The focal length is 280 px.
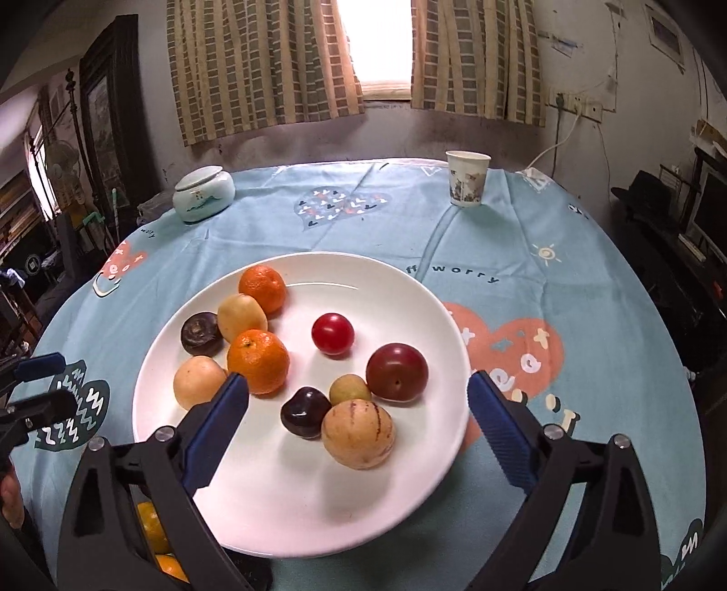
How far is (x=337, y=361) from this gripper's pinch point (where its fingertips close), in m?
0.09

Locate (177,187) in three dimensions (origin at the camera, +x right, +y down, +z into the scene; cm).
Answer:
(-36.8, -22.1, 44.2)

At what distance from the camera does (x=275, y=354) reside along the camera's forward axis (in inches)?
7.14

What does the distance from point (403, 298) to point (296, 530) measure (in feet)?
0.62

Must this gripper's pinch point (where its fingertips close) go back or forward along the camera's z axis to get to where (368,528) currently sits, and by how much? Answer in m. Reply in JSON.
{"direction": "back", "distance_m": 0.028}

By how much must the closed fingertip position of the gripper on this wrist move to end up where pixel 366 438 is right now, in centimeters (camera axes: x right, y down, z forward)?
(0.2, 3.6, 0.2)

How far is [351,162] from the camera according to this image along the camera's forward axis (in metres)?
0.60

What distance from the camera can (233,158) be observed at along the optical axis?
112.8cm

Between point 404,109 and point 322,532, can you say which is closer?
point 322,532

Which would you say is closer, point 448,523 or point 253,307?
point 448,523

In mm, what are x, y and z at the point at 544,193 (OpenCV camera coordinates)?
(345, -194, 415)

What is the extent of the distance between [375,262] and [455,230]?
0.16 metres

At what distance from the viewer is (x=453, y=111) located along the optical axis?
0.73 metres

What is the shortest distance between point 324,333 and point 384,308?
0.201 feet

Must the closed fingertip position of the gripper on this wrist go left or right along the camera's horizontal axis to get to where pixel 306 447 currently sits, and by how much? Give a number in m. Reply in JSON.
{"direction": "left", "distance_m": 0.037}

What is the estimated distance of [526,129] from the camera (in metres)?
0.77

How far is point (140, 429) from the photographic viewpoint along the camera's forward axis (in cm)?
13.9

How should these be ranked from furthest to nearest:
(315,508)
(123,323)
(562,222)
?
(562,222) > (123,323) > (315,508)

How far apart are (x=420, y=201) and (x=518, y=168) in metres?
0.78

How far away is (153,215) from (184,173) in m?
0.56

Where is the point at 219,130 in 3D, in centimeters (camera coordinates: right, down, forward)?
(-61.9, -73.1, 95.0)

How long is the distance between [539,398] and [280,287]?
0.769ft

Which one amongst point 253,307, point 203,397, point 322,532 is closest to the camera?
point 322,532

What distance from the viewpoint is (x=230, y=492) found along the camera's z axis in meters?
0.14

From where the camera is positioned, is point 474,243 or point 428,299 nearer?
point 428,299

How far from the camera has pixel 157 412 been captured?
16.4 centimetres

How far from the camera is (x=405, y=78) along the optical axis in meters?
0.80
